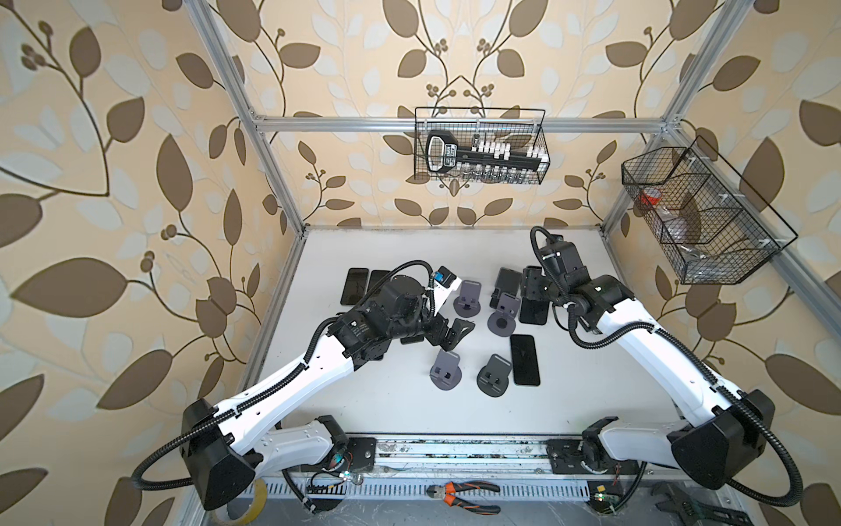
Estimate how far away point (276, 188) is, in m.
1.11
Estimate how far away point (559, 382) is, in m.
0.86
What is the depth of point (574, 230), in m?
1.22
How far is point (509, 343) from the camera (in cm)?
93.2
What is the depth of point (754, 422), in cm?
37.9
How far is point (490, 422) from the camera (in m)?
0.84
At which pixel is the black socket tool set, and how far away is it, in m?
(444, 154), 0.862 m
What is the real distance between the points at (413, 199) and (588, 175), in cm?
60.5
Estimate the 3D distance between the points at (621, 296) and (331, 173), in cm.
93.3
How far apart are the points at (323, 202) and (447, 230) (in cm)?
47.2
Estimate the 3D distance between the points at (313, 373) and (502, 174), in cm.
69.3
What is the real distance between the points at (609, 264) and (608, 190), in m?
0.26
